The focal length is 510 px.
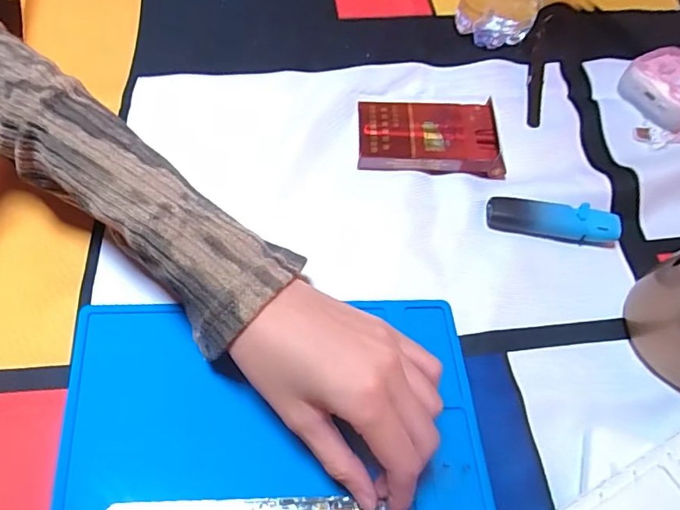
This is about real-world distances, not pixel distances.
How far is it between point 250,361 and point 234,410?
50 millimetres

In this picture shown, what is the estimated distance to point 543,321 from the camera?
13.31 inches

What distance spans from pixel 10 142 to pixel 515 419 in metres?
0.328

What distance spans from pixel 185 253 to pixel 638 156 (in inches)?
14.05

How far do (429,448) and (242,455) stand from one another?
98mm

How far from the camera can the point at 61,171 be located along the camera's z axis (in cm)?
25.8

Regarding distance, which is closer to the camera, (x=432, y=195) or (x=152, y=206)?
(x=152, y=206)

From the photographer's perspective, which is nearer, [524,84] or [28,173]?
[28,173]

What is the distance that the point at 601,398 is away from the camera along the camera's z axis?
31.2 centimetres

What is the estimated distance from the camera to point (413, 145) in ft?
1.252

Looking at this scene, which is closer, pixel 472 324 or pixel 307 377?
pixel 307 377

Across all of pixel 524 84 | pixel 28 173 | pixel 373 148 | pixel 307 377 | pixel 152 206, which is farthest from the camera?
pixel 524 84

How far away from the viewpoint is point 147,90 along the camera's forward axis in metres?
0.407

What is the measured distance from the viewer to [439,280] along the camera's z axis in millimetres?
338

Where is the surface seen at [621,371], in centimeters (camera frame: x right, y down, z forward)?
(16.5, 7.2, 32.7)

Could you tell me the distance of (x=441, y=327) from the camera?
1.057 ft

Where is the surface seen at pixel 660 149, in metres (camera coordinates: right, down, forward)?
(0.237, -0.076, 0.436)

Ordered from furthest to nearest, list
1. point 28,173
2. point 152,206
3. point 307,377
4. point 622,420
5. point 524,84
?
point 524,84 → point 622,420 → point 28,173 → point 152,206 → point 307,377

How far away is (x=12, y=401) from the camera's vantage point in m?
0.252

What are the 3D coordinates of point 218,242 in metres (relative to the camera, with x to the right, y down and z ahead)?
(-0.061, -0.006, 0.246)

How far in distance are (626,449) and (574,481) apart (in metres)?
0.036

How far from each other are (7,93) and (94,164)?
0.219ft

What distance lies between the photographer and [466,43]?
482 mm
